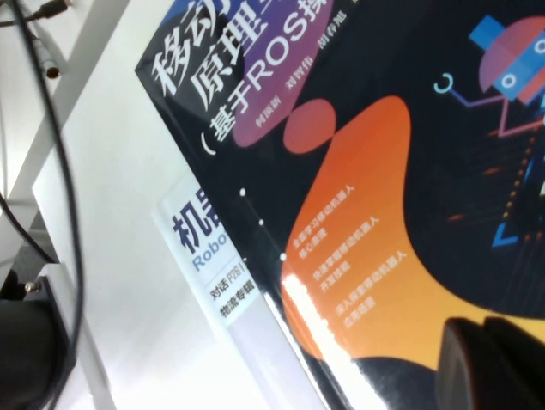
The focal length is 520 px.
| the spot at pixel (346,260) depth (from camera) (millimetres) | 190 |
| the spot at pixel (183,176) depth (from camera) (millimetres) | 273 |
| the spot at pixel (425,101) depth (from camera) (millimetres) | 176 |
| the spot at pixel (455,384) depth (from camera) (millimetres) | 105 |
